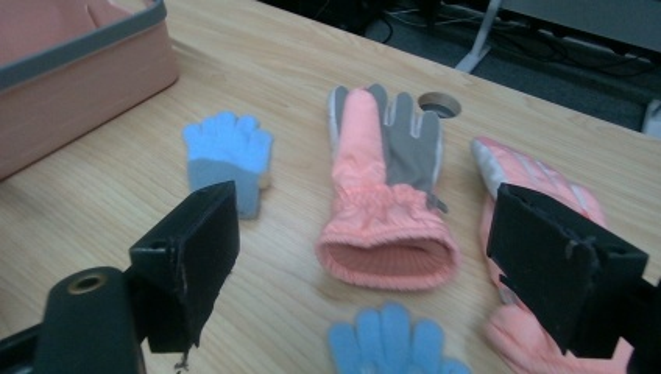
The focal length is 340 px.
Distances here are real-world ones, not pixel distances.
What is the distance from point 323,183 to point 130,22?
0.23 m

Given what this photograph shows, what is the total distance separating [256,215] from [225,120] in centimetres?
12.0

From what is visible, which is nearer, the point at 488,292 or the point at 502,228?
the point at 502,228

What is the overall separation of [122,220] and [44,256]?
5.6 centimetres

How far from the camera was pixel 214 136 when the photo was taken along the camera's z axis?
33.3 cm

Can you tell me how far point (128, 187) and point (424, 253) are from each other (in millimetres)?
256

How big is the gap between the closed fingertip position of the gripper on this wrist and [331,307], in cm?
14.8

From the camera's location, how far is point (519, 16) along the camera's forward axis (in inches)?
68.57

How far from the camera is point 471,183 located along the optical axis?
316 millimetres

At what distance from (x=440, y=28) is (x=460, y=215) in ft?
5.79

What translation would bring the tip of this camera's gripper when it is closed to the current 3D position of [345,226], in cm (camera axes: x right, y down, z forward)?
(0.1, 2.0, 11.1)

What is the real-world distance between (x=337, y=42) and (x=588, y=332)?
0.47 m

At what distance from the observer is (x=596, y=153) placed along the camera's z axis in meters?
0.35

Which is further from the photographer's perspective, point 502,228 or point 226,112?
point 226,112

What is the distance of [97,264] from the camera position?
0.25m

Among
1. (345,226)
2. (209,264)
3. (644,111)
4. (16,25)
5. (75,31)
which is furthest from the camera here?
(644,111)

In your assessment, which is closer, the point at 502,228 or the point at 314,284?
the point at 502,228

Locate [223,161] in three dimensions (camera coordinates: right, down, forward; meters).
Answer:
(-0.096, -0.023, 0.307)

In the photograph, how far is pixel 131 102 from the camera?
1.180 feet

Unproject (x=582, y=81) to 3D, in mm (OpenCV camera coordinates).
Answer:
(1134, -471, 1510)

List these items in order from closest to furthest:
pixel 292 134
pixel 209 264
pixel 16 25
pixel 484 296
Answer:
1. pixel 209 264
2. pixel 484 296
3. pixel 292 134
4. pixel 16 25

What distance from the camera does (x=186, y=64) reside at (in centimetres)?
42.4

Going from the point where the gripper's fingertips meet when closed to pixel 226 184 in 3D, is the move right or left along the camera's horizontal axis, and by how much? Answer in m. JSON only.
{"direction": "left", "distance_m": 0.036}

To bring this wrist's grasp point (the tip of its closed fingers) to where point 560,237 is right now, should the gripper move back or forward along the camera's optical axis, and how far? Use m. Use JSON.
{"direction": "back", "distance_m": 0.044}

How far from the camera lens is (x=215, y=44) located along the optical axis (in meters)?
0.46

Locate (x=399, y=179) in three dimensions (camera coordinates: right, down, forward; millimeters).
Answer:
(54, -5, 263)

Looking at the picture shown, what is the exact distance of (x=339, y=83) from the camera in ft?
1.35
